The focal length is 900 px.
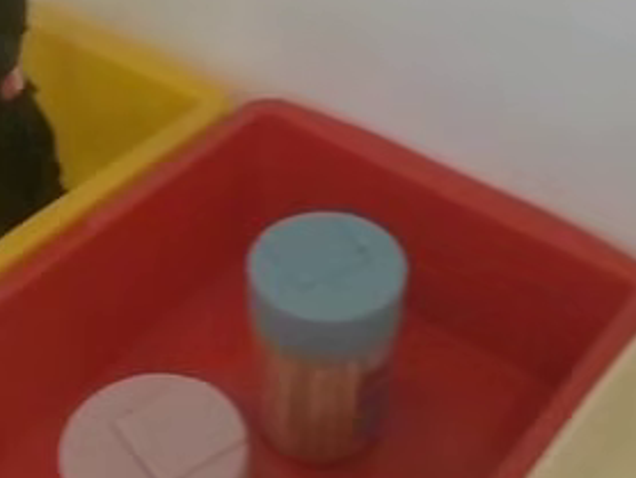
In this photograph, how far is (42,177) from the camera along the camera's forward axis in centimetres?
38.8

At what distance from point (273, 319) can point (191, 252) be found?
0.319 feet

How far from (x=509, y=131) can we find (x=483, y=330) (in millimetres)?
76

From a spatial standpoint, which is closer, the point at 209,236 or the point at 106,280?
the point at 106,280

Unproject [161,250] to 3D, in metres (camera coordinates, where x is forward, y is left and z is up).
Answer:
(0.345, 0.060, -0.005)

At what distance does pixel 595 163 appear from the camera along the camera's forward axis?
0.331 metres

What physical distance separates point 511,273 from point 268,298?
0.107m

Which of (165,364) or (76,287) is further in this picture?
(165,364)

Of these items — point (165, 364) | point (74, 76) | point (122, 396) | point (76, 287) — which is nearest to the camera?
point (122, 396)

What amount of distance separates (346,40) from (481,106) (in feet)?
0.204

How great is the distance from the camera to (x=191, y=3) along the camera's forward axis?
40.8 cm

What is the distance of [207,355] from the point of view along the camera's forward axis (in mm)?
352

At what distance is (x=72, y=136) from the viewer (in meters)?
0.434

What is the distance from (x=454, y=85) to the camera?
35.1cm

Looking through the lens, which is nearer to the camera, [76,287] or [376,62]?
[76,287]

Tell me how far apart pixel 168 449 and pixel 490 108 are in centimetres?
18.7

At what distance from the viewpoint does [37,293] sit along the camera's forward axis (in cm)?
29.8

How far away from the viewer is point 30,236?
306 mm

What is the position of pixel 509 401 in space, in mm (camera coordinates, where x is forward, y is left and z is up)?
(341, -73, -62)

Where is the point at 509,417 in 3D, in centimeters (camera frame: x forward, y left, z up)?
(33.6, -7.2, -6.7)

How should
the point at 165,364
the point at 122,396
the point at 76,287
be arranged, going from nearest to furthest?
1. the point at 122,396
2. the point at 76,287
3. the point at 165,364

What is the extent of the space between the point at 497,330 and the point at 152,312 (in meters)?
0.135

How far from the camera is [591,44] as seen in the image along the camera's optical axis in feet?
1.014
